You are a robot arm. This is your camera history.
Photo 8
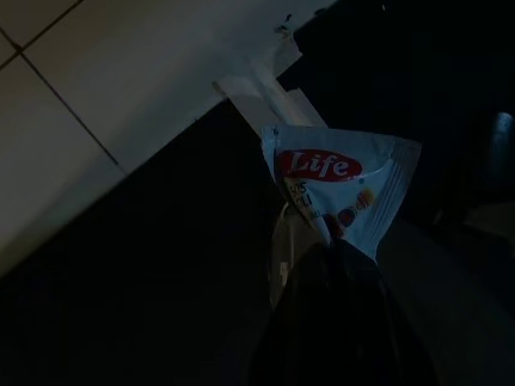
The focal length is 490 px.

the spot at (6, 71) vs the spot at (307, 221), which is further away The spot at (6, 71)
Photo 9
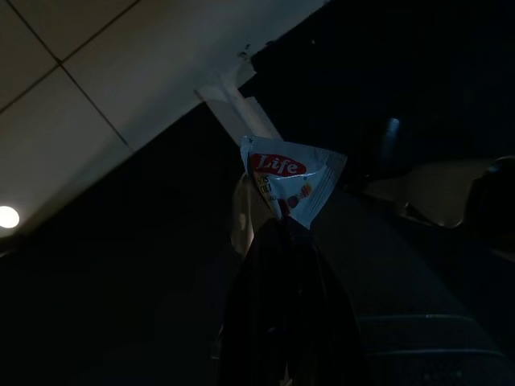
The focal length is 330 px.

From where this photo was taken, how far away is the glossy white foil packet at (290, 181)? About 11.8 cm
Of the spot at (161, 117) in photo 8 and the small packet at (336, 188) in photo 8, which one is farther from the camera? The spot at (161, 117) in photo 8
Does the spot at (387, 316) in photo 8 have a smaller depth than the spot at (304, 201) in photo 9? Yep
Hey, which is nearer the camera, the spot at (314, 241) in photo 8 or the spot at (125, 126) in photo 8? The spot at (314, 241) in photo 8
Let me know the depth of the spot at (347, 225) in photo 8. About 11.5 cm
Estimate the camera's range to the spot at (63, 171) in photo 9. About 51.3 cm
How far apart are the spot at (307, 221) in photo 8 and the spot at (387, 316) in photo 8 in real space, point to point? About 4.0 cm
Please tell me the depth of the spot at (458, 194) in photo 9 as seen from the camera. About 33.1 cm
